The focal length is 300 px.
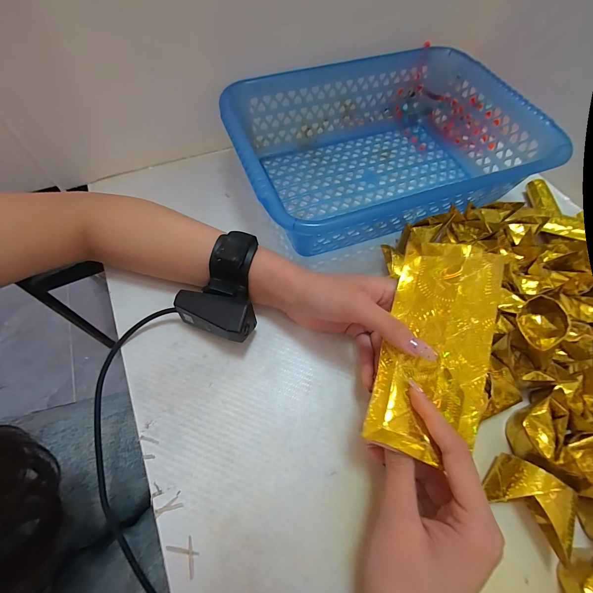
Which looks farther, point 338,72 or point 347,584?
point 338,72

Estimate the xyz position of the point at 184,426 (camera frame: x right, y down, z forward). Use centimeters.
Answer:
(-9.3, 10.8, 24.8)

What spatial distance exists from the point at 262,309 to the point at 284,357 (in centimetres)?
5.3

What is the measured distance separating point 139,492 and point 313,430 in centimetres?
22.2

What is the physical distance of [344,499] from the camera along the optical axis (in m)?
0.227

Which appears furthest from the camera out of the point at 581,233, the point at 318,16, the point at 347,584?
the point at 581,233

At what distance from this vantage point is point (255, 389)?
10.50 inches

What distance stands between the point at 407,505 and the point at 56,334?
4.115 feet

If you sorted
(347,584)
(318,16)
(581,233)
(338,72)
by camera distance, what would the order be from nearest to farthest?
(347,584)
(318,16)
(581,233)
(338,72)

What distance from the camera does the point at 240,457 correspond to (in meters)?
0.239

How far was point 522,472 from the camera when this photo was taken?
219 mm

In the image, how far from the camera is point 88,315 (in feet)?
3.663

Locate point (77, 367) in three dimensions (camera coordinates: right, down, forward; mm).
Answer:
(-741, 239, 1015)

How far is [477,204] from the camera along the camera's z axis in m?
0.352

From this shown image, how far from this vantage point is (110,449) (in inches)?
12.13

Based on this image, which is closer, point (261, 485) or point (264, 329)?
point (261, 485)

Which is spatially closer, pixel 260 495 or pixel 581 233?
pixel 260 495

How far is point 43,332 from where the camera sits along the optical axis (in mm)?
1044

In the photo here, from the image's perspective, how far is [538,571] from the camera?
0.695 ft

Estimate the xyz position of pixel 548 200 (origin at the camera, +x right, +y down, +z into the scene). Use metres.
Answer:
(0.311, -0.119, 0.369)

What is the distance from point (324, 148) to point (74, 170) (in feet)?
1.022

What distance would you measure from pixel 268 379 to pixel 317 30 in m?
0.316

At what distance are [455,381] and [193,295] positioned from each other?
0.713ft
